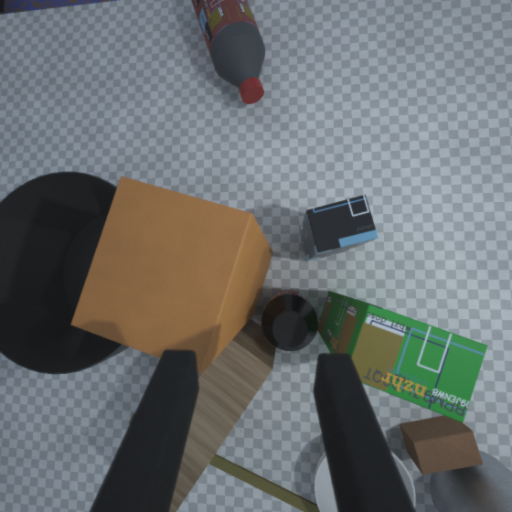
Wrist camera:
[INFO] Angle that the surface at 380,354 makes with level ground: 0 degrees
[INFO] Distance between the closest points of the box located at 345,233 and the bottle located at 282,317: 0.042 m
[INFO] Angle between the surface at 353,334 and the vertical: 1 degree
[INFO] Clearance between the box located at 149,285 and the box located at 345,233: 0.040 m
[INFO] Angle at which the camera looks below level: 82 degrees
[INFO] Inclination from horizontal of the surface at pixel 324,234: 0 degrees
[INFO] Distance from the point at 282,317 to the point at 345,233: 0.090 m
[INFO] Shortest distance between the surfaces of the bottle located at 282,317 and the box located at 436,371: 0.012 m
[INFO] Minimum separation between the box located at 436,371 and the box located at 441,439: 0.090 m
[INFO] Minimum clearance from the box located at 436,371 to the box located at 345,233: 0.044 m
